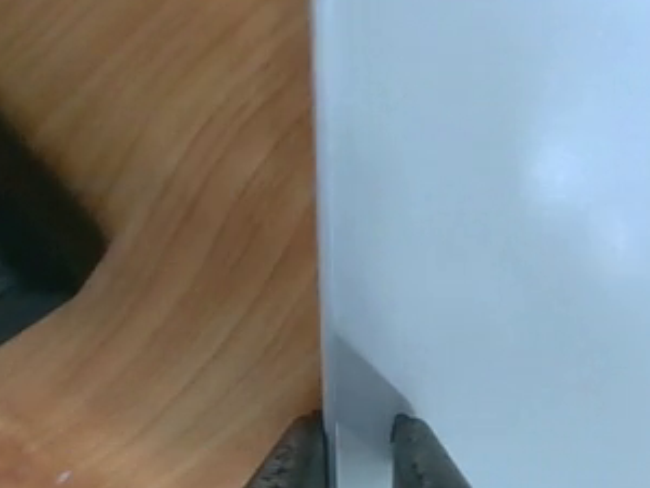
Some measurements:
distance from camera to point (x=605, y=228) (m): 0.131
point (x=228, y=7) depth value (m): 0.121
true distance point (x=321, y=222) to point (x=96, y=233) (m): 0.032
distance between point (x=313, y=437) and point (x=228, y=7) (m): 0.057
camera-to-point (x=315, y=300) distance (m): 0.139
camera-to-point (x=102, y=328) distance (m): 0.143
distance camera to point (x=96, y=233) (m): 0.133
